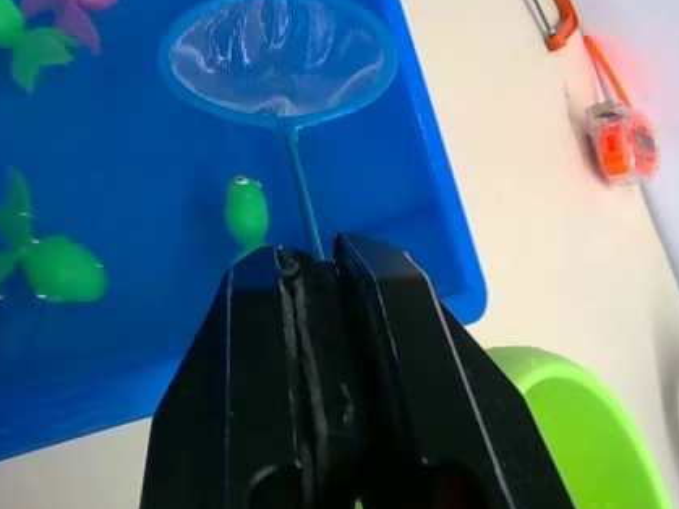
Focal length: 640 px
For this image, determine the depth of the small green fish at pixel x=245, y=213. 21.0 cm
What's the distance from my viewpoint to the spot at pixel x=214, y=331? 6.8 cm
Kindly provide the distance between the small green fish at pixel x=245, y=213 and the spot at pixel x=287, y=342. 14.7 cm
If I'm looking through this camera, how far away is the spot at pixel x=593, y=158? 53.1 cm
